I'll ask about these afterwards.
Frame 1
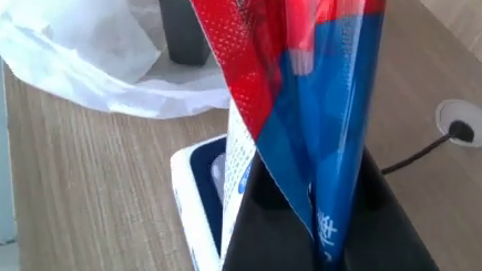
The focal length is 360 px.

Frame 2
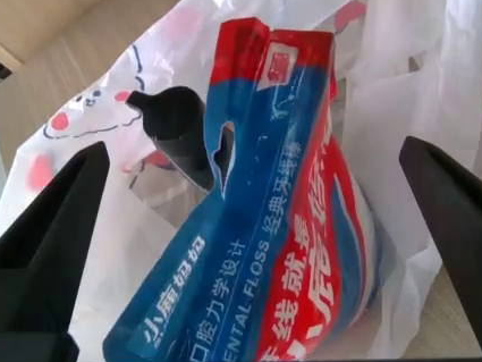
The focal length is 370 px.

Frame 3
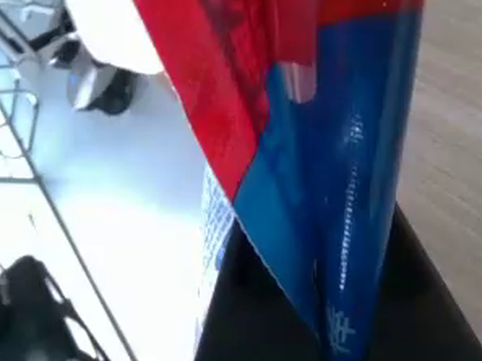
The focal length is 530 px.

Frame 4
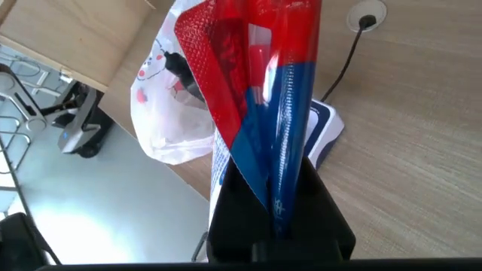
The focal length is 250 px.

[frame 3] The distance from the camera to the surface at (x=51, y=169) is 112.3 inches.
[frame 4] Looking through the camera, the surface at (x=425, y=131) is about 12.1 inches away.
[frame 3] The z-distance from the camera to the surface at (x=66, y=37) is 81.5 inches.
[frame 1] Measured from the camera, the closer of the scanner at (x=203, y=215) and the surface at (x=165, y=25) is the scanner at (x=203, y=215).
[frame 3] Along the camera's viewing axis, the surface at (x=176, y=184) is 74.8 inches out.
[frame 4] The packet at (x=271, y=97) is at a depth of 2.9 inches.
